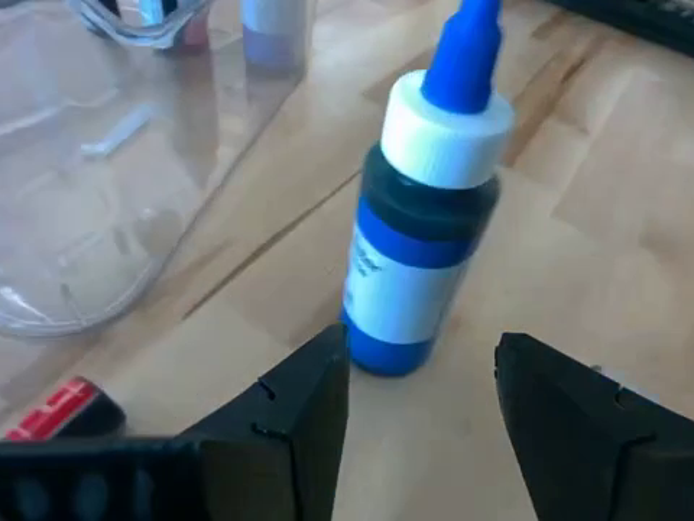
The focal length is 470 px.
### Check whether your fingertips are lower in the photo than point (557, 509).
No.

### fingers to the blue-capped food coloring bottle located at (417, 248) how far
Measured from the fingertips, the blue-capped food coloring bottle located at (417, 248) is 24 mm away.

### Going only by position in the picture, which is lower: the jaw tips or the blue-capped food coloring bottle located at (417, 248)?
The jaw tips are lower in the picture.

